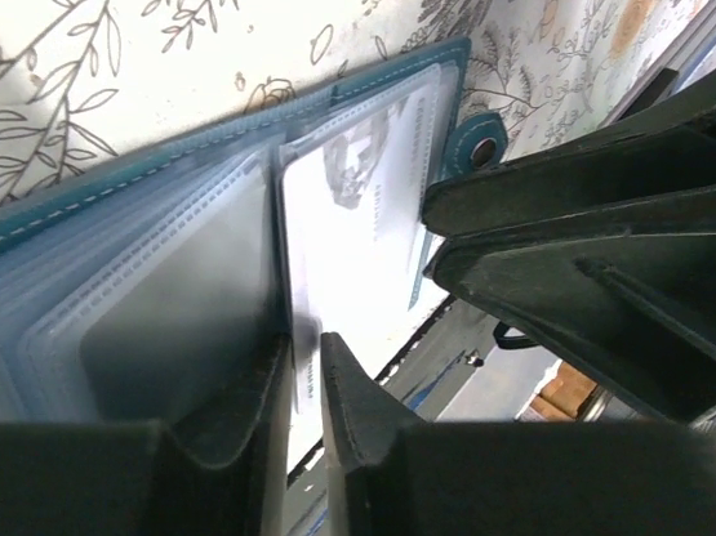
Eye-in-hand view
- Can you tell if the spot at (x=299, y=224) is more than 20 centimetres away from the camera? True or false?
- false
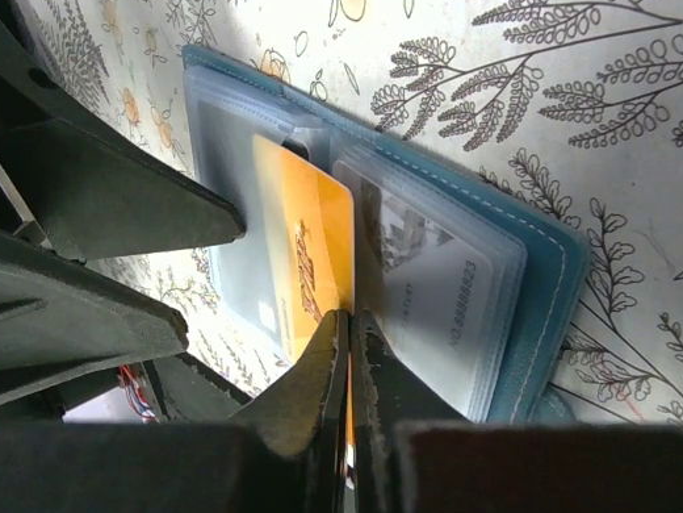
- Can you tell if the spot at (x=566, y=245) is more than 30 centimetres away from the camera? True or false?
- false
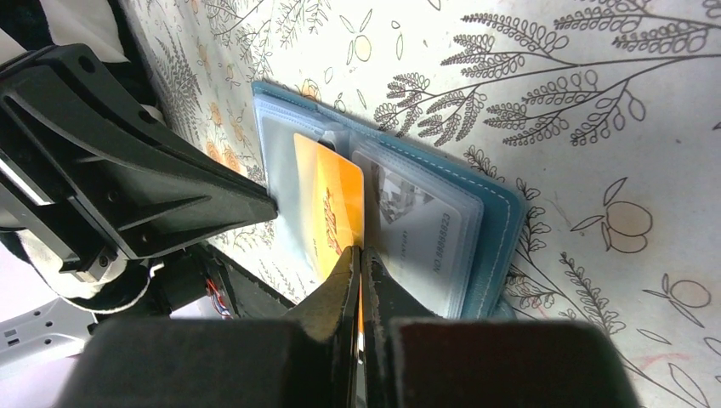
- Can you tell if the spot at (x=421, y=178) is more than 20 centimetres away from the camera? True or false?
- false
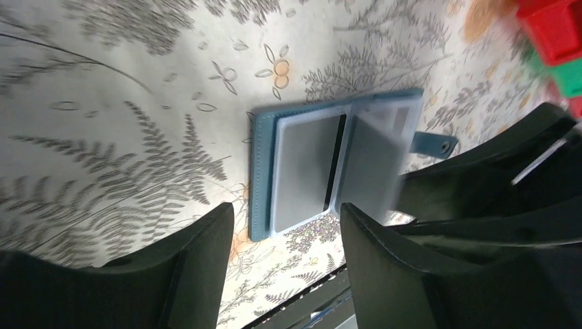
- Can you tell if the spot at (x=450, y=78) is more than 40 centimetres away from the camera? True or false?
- false
